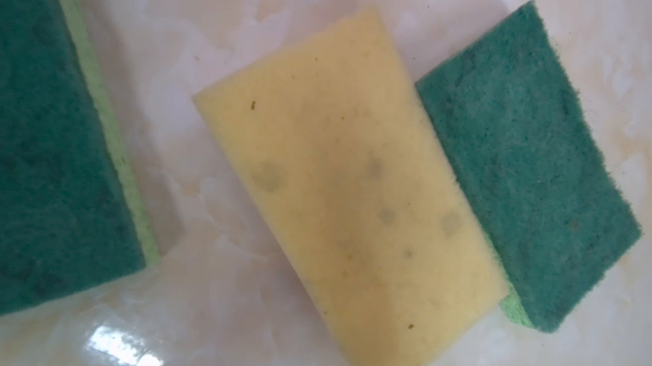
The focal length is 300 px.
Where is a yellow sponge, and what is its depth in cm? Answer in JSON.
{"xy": [350, 205], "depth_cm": 10.3}
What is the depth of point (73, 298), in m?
0.099
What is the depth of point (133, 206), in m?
0.094
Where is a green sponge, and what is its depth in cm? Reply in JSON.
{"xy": [527, 159], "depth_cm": 12.5}
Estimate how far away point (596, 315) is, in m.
0.166
